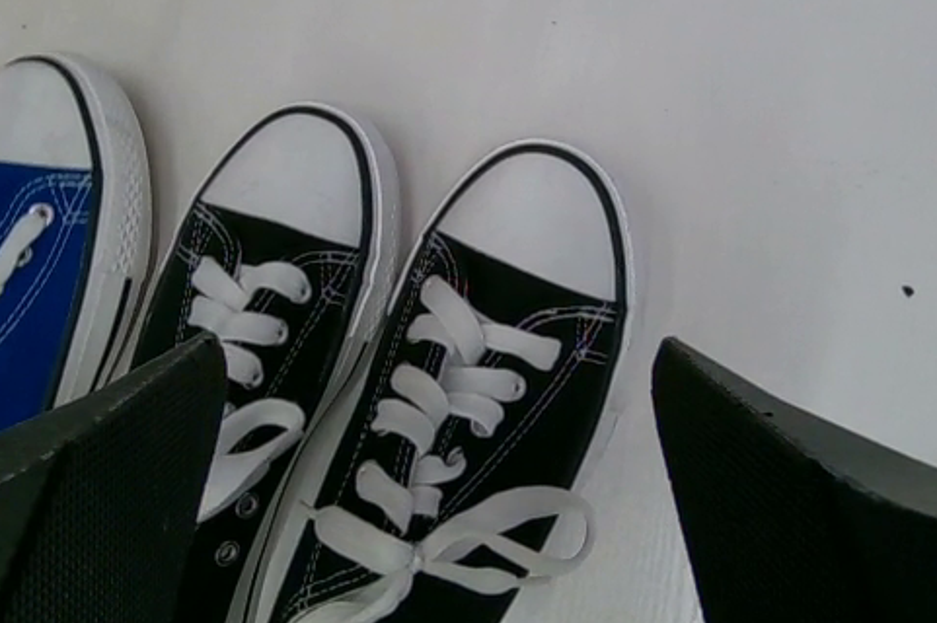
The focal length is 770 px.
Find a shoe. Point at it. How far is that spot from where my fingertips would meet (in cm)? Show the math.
Where the fingertips would meet: pixel (434, 356), depth: about 14.9 cm
Shoe: pixel (388, 581), depth: about 21.1 cm
Forward = object depth - fingertip depth = 21.1 - 14.9 = 6.2 cm
Right of the fingertips: about -1.4 cm
Down from the fingertips: about 7.0 cm
Total distance = sqrt(forward^2 + right^2 + down^2) = sqrt(6.2^2 + (-1.4)^2 + 7.0^2) = 9.5 cm
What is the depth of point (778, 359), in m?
0.28
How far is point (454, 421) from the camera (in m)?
0.24
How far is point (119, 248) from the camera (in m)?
0.30
